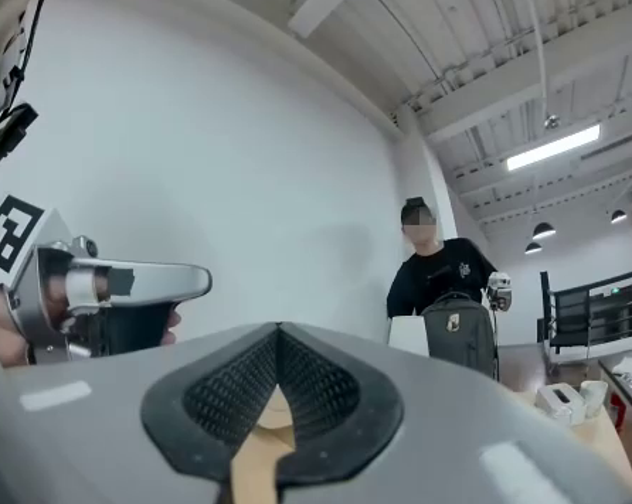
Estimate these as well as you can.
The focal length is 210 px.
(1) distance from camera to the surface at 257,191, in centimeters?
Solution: Depth: 75.1 centimeters.
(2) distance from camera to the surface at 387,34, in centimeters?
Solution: Depth: 112.5 centimeters.
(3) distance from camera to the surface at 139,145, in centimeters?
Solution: Depth: 46.3 centimeters.
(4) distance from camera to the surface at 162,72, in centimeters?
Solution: Depth: 50.4 centimeters.
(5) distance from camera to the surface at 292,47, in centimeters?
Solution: Depth: 93.6 centimeters.
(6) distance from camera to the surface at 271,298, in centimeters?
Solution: Depth: 73.7 centimeters.
